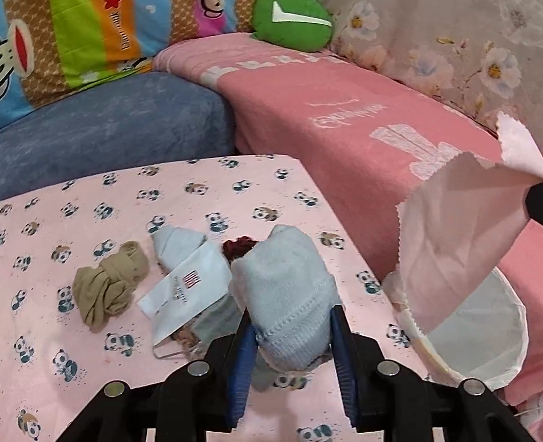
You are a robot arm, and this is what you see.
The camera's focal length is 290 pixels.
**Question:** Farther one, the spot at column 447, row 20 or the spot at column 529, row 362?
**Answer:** The spot at column 447, row 20.

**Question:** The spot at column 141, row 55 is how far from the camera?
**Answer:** About 0.796 m.

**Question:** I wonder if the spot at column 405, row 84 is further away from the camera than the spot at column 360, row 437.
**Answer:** Yep.

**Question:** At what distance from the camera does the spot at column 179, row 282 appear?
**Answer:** About 0.269 m.

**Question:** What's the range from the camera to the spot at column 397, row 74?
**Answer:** About 0.960 m.

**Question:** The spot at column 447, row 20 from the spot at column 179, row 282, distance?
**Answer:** About 1.095 m.

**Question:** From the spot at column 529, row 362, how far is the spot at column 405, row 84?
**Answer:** About 1.024 m.

